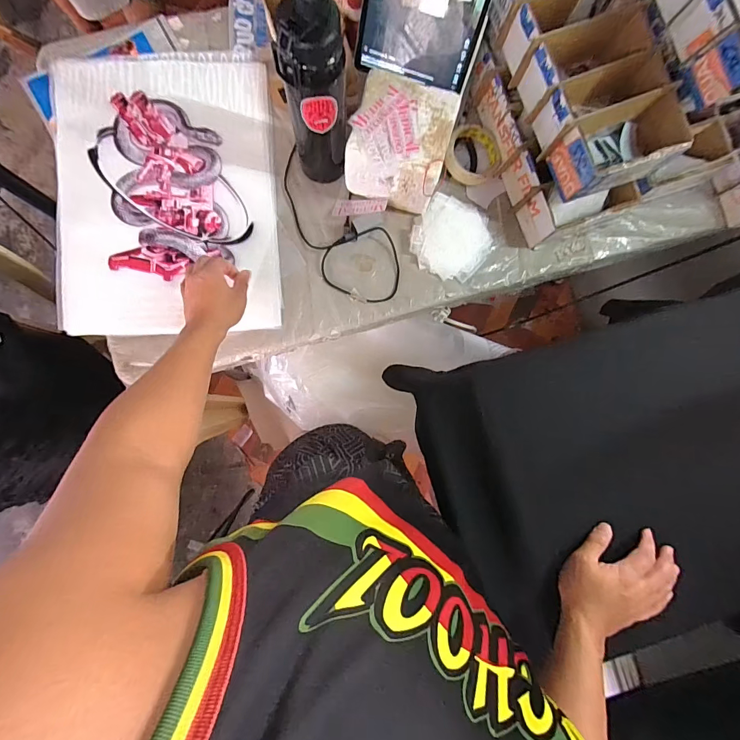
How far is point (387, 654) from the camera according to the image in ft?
0.565

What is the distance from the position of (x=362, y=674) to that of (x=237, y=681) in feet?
0.168

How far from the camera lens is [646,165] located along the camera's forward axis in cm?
52.0

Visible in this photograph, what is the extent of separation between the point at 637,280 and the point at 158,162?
1101mm

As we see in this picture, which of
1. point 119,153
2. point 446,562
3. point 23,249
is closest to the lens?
point 446,562

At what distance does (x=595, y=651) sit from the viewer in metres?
0.414

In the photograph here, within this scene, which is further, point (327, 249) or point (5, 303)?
point (5, 303)

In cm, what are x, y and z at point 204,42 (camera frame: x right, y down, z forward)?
(-28.3, -55.7, 63.4)

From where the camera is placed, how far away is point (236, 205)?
0.615 m

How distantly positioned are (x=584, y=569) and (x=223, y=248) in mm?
686

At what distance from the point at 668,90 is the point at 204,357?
710 mm

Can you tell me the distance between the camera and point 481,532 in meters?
0.474

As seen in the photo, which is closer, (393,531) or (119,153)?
(393,531)

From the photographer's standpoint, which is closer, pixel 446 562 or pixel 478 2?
pixel 446 562

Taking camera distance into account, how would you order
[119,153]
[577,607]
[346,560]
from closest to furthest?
[346,560] < [577,607] < [119,153]

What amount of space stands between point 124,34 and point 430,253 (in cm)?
63.5

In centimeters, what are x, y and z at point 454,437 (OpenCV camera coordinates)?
(11.4, 9.2, 50.2)

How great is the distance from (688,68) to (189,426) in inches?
30.94

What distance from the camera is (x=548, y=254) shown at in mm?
640

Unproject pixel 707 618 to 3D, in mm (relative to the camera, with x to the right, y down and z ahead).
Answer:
(530, 391, 584)

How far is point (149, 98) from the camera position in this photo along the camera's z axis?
61.6cm

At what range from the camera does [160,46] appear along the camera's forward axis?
0.625 meters

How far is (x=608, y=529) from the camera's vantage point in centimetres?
47.3
